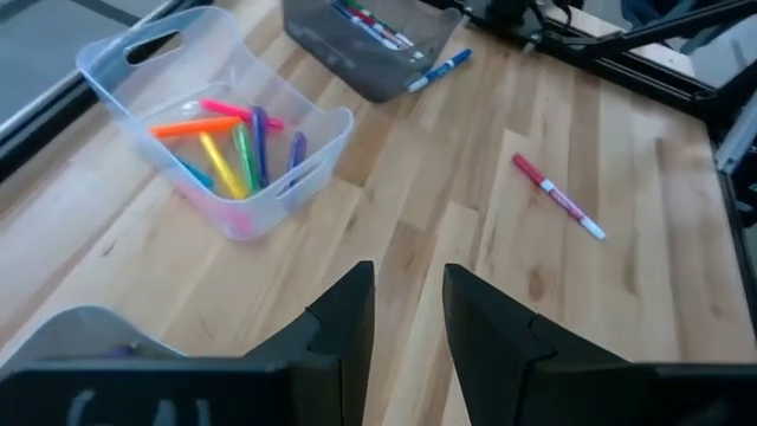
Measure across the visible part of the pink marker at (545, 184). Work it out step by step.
Physical size: about 13.8 cm
Edge pixels: (513, 155), (603, 238)
Apparent size = sqrt((603 - 513)^2 + (238 - 155)^2) = 122 px
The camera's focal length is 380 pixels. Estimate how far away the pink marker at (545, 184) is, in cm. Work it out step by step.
Distance = focal length * physical size / apparent size = 380 * 13.8 / 122 = 43.0 cm
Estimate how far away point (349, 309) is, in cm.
7.4
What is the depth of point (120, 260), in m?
0.30
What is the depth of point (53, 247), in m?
0.30
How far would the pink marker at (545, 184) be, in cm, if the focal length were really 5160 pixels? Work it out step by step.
Distance = focal length * physical size / apparent size = 5160 * 13.8 / 122 = 583.7 cm
